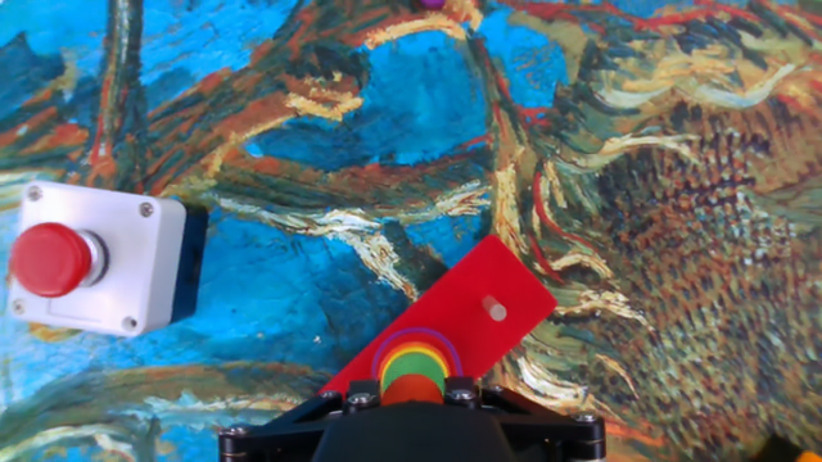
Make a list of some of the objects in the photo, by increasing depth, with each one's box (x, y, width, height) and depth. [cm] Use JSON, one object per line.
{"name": "red emergency stop button", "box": [10, 223, 82, 75], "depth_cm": 25.6}
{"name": "red wooden board", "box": [322, 236, 234, 157], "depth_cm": 33.9}

